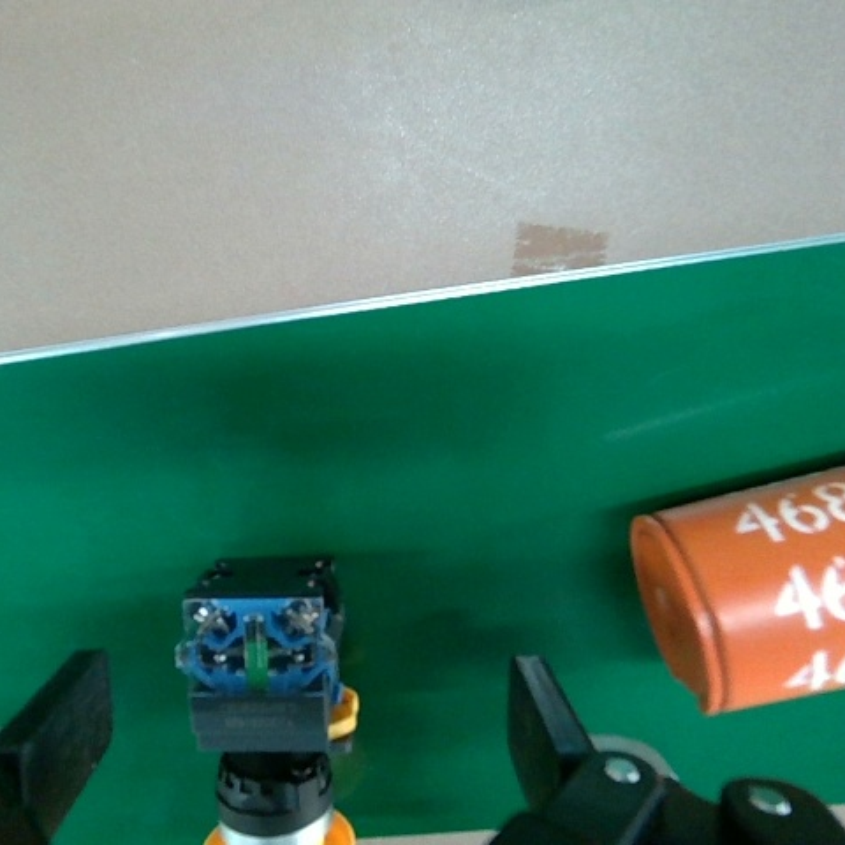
1. does the gripper need to shift right to line up with the yellow-capped button at x=252, y=661
Reply YES or NO.
NO.
2. So how far away from us is the yellow-capped button at x=252, y=661 in this picture? [cm] A rough figure will do.
The yellow-capped button at x=252, y=661 appears at a camera distance of 14 centimeters.
